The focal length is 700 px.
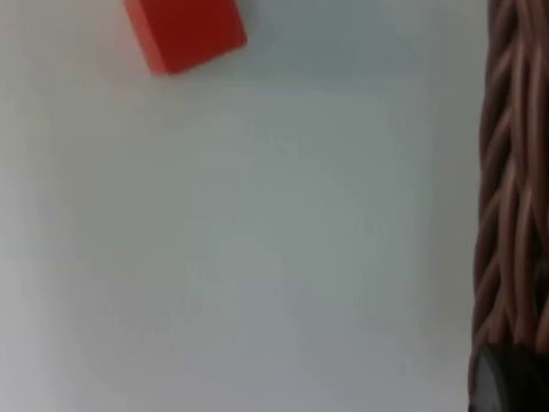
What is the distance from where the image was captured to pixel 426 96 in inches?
11.46

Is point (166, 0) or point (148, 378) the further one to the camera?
point (148, 378)

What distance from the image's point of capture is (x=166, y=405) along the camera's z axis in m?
0.273

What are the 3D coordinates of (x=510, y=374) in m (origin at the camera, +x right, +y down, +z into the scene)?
(0.043, 0.030, 0.127)

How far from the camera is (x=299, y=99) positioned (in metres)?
0.272

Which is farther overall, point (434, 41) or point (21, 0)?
point (434, 41)

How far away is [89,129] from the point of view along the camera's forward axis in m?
0.246

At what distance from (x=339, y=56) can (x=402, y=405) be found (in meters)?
0.156

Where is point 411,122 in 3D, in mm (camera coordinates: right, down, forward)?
(57, -35, 291)

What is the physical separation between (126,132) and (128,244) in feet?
0.134

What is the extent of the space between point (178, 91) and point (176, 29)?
0.036 meters

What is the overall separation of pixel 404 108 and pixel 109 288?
0.451 feet

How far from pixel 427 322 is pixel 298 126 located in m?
0.108

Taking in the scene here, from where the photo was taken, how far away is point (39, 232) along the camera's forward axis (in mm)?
246

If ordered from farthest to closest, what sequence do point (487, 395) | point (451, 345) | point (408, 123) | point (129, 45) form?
point (451, 345) → point (408, 123) → point (129, 45) → point (487, 395)

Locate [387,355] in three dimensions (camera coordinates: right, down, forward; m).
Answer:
(0.049, 0.065, 0.306)

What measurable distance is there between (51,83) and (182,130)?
0.155 ft

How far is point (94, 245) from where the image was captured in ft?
0.830

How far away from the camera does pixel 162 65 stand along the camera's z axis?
22.5cm

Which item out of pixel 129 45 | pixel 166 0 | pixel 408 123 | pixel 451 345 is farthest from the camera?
pixel 451 345

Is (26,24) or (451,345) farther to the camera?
(451,345)

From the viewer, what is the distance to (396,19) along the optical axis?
280mm

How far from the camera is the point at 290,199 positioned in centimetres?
27.7
